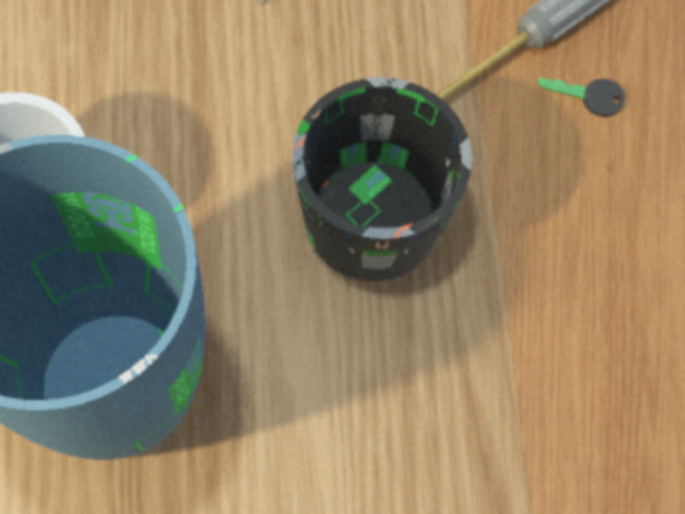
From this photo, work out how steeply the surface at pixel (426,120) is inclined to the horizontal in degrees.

86

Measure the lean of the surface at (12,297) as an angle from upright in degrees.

7

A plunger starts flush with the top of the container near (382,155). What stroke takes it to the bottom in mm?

58

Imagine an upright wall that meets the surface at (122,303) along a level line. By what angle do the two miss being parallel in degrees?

13

